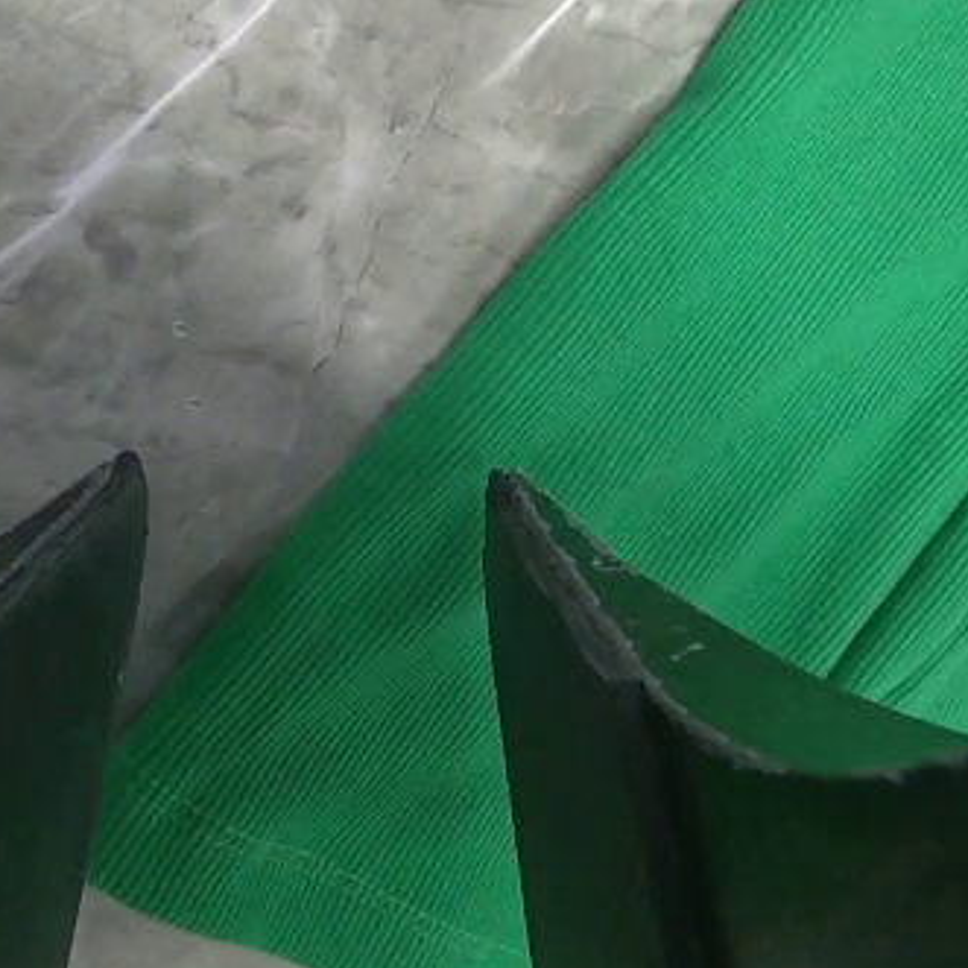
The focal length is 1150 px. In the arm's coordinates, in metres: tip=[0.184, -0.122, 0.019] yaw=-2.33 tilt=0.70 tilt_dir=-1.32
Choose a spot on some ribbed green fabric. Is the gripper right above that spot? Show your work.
Ribbed green fabric: at (908, 355)
Spot straight below the gripper: (278, 458)
Offset right in the image ≈ 0.103 m
Offset up in the image ≈ 0.007 m
Image right, in the arm's axes = (cos(yaw), sin(yaw)) = (cos(-2.33), sin(-2.33)) = (-0.688, -0.725)
Image up, in the arm's axes = (-sin(yaw), cos(yaw)) = (0.725, -0.688)
Move = offset right × image right + offset up × image up = 0.103 × (-0.688, -0.725) + 0.007 × (0.725, -0.688) = (-0.066, -0.079) m
Goal = tip + move = (0.184, -0.122) + (-0.066, -0.079) = (0.118, -0.201) m
Length of the move = √((-0.066)² + (-0.079)²) = 0.103 m
Lined up (within 0.02 m)? 0.103 ≥ 0.02, so no
